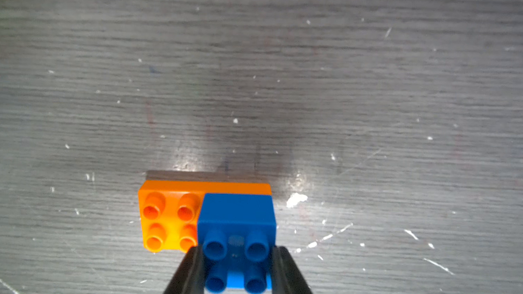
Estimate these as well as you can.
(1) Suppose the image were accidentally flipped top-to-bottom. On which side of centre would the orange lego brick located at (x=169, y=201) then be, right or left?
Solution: left
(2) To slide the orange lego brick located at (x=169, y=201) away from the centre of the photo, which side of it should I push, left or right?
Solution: right
